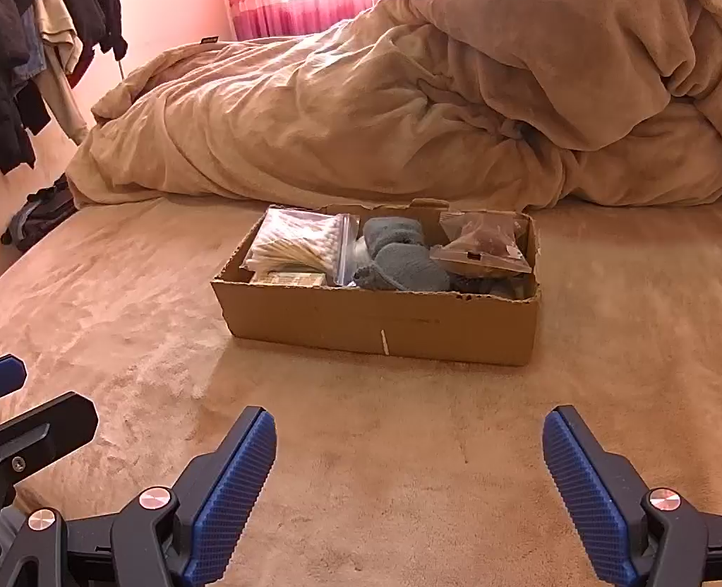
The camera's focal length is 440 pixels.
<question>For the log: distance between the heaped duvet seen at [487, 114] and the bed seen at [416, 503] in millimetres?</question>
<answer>442</answer>
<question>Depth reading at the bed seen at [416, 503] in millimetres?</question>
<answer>244</answer>
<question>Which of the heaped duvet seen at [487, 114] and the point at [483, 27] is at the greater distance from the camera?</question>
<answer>heaped duvet seen at [487, 114]</answer>
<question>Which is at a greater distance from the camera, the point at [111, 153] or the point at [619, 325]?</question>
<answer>point at [111, 153]</answer>
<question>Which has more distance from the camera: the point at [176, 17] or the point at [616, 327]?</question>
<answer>point at [176, 17]</answer>
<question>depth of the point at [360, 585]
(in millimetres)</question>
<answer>214</answer>
